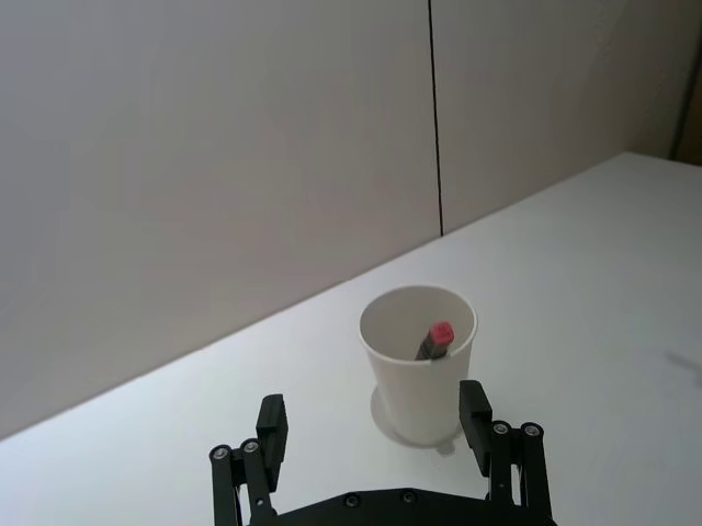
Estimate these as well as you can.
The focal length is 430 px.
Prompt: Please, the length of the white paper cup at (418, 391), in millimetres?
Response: roughly 126 millimeters

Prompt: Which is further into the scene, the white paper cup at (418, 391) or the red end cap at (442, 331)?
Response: the white paper cup

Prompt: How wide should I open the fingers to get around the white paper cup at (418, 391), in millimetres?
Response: roughly 72 millimeters

